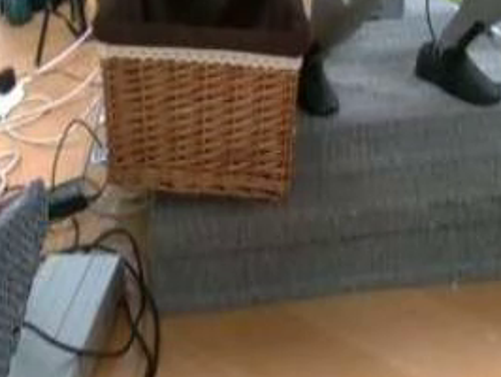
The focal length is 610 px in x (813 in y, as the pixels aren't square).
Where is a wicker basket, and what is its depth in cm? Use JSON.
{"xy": [202, 119], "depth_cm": 92.8}
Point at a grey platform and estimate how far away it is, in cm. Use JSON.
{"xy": [420, 185], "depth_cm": 99.0}
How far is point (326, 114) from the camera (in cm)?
119.6
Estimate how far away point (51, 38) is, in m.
2.039
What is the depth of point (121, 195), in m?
1.248
